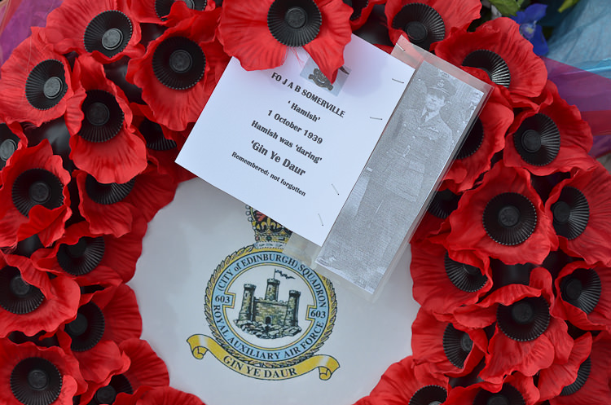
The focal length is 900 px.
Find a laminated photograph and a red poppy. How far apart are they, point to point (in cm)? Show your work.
Laminated photograph: pixel (402, 170), depth ≈ 50.2 cm
Red poppy: pixel (103, 129), depth ≈ 51.2 cm
Difference across the image ≈ 17.1 cm
Depth difference = 51.2 - 50.2 = 1.0 cm
Distance = √(difference across the image² + depth difference²) = √(17.1² + 1.0²) = 17.1 cm
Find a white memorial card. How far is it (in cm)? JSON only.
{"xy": [296, 133], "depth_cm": 50.3}
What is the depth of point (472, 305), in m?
0.51
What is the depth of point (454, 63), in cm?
51.0
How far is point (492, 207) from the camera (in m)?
0.51
